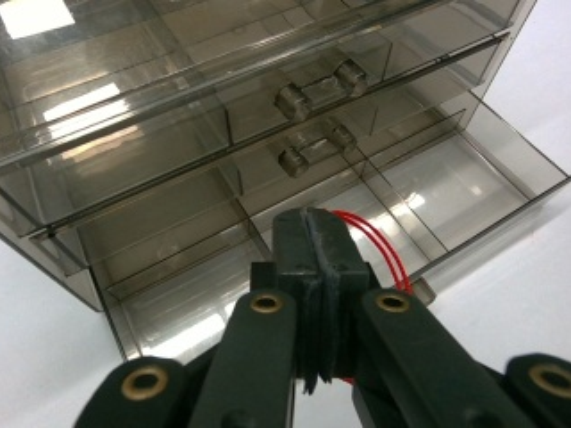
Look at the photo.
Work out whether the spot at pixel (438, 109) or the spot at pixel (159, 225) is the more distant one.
the spot at pixel (438, 109)
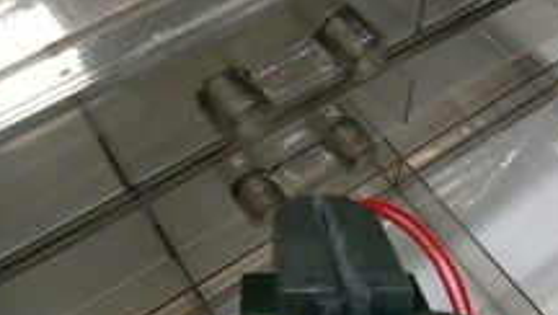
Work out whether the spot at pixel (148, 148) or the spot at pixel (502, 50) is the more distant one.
the spot at pixel (502, 50)
